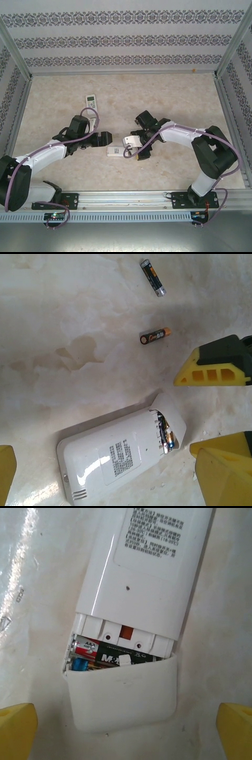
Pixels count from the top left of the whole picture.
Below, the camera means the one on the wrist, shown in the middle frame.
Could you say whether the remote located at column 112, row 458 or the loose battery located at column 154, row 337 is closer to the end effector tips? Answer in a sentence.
The remote is the nearer one.

